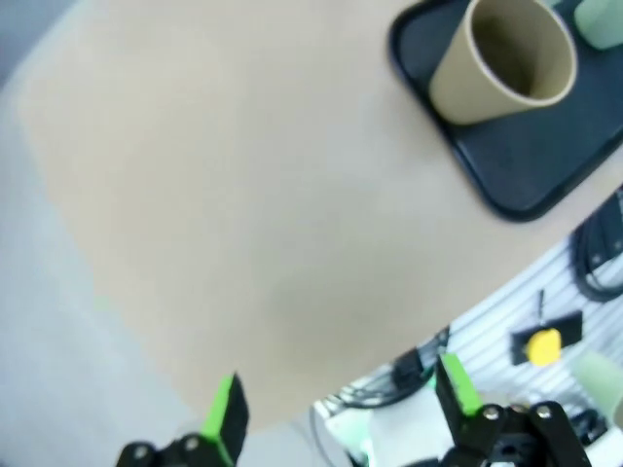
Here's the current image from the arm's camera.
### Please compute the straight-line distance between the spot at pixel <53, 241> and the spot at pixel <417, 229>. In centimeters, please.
112.5 cm

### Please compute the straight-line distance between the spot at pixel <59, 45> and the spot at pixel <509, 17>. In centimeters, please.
53.7 cm

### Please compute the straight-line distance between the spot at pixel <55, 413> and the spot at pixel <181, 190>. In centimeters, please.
146.4 cm

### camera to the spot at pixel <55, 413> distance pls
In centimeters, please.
110.9 cm

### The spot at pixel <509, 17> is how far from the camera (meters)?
0.194 m

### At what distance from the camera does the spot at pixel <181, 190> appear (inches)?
14.6 in

